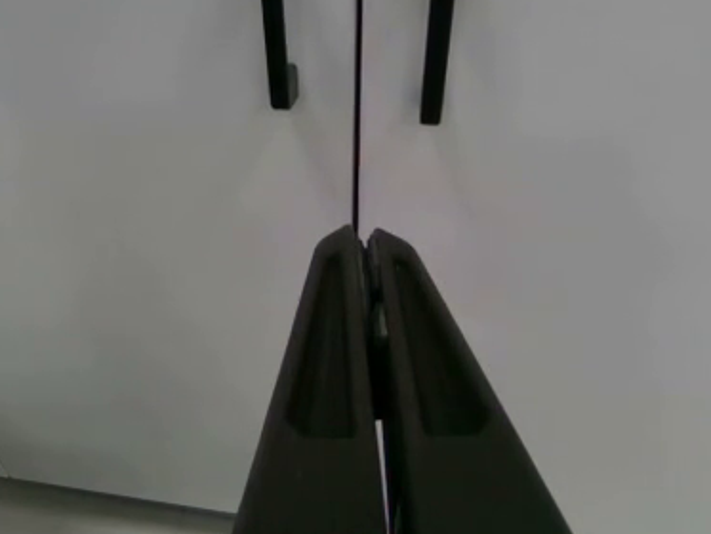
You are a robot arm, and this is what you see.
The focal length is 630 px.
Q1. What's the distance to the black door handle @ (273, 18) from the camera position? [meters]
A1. 0.274 m

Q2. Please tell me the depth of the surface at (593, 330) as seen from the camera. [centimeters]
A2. 39.4 cm

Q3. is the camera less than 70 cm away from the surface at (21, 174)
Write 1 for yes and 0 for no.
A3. 1

